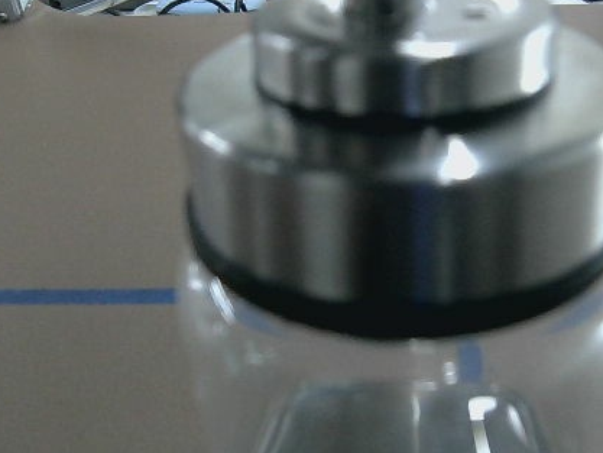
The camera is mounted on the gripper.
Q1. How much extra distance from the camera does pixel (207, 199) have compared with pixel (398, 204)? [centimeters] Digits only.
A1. 4.5

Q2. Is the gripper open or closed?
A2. Can't tell; no gripper is clearly visible

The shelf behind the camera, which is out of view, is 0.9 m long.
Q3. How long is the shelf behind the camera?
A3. The shelf is 0.9 m long.

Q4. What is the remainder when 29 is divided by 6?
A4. The remainder is 5.

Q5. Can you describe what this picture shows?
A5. A blurry close-up of a clear container with a silver metal top, in front of a brown surface marked with blue lines.

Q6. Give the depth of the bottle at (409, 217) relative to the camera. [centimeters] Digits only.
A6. 15.7

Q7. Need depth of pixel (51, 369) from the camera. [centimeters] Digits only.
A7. 27.3

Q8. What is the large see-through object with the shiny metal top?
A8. A clear container, perhaps a bottle or dispenser

